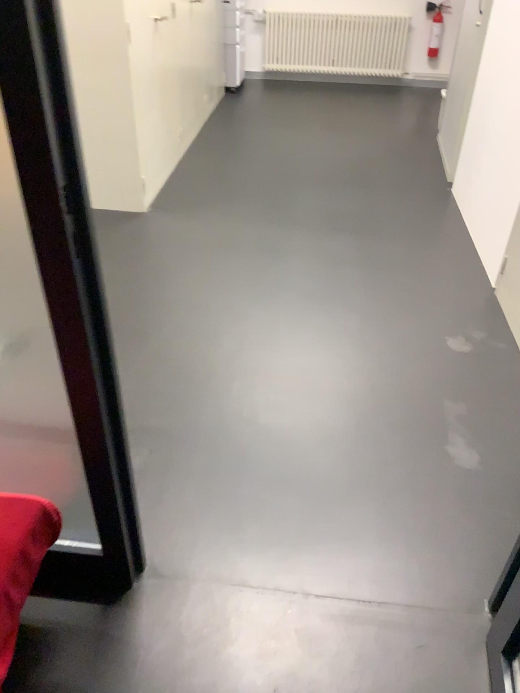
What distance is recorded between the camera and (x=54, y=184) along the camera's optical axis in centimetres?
89

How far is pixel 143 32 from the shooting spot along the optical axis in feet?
10.4

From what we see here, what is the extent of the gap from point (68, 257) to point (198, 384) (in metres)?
1.24

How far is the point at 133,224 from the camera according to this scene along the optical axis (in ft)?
10.9

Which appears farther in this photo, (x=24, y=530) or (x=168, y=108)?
(x=168, y=108)

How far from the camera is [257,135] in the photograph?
472cm

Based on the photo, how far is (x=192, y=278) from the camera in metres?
2.80

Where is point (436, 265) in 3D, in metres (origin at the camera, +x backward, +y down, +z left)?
(-2.98, -0.38, -0.91)

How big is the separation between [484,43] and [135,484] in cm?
287

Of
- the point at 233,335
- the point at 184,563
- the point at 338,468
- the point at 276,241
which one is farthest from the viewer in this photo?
the point at 276,241

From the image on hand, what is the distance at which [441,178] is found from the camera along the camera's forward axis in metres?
3.98

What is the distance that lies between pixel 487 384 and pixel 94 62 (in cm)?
249

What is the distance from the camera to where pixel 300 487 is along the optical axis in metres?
1.78

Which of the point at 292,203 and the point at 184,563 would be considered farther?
the point at 292,203

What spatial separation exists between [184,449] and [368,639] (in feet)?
2.62

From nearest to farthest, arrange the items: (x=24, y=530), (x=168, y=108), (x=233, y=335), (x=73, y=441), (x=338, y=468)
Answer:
1. (x=24, y=530)
2. (x=73, y=441)
3. (x=338, y=468)
4. (x=233, y=335)
5. (x=168, y=108)

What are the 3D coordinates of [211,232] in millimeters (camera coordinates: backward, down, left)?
(-3215, -590, 264)

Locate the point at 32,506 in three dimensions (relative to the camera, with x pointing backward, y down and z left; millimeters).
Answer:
(-1280, 370, 500)

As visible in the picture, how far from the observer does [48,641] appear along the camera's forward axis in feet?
4.53

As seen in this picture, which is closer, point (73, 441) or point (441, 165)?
point (73, 441)

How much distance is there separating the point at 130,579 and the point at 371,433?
916 mm

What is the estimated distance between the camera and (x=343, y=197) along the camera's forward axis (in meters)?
3.69

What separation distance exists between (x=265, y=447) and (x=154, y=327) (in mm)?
830
